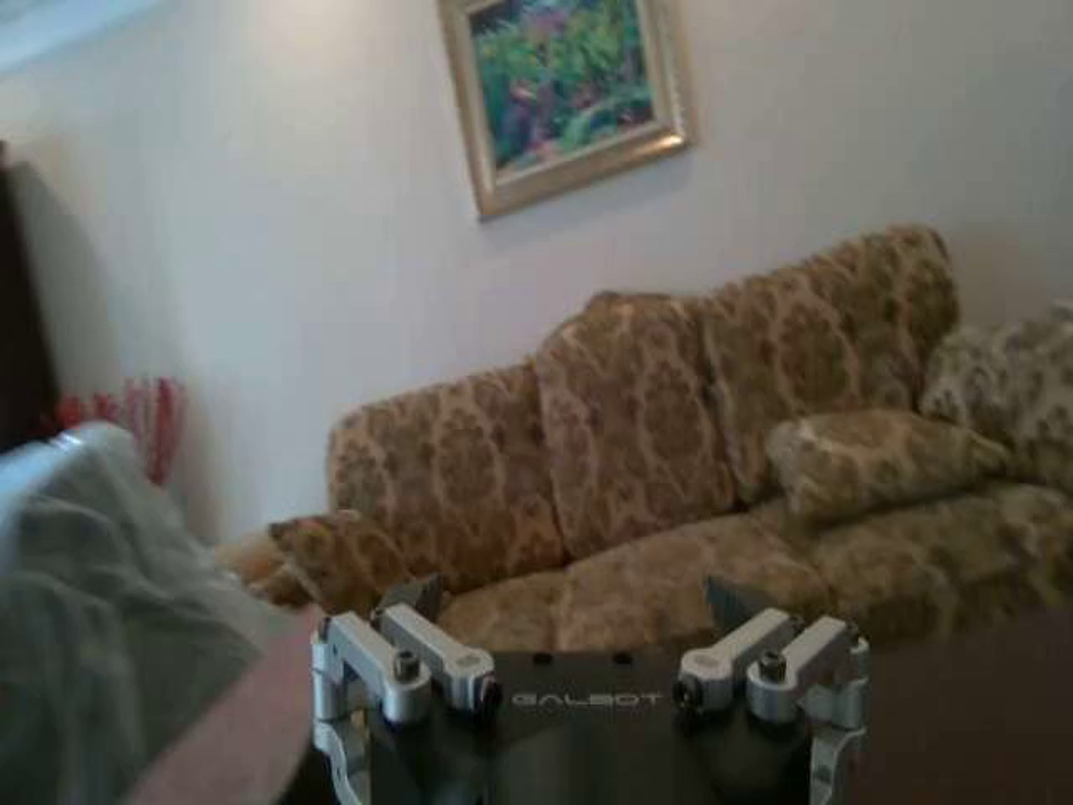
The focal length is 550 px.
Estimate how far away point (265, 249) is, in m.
2.100
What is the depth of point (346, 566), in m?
1.339
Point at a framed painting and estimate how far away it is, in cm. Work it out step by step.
Pixel: (567, 84)
Edges: (460, 109), (679, 68)
Apparent size = sqrt((679 - 460)^2 + (109 - 68)^2) = 223 px
Physical size: about 79.0 cm
Distance from the camera = focal length * physical size / apparent size = 550 * 79.0 / 223 = 194.8 cm
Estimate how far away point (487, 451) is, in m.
1.733
